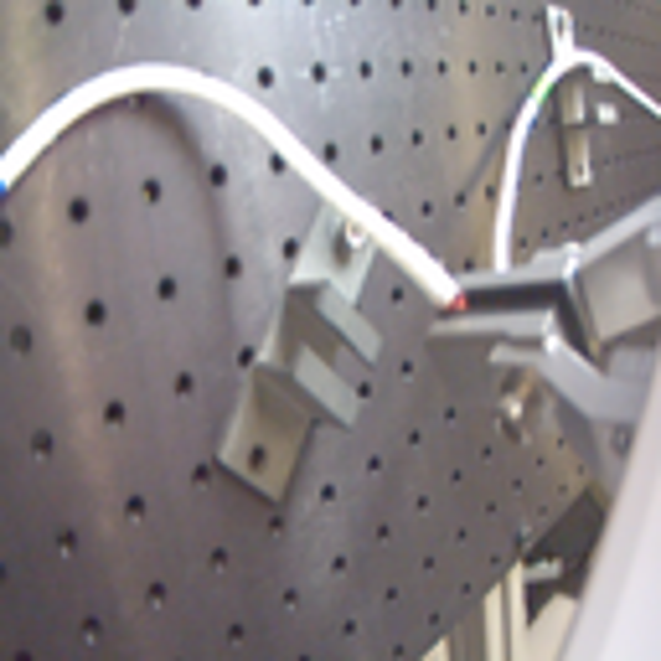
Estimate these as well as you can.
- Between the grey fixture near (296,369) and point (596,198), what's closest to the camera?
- The closer one is the grey fixture near (296,369).
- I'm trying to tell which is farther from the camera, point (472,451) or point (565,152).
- I think point (565,152).
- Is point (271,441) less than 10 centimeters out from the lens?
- no
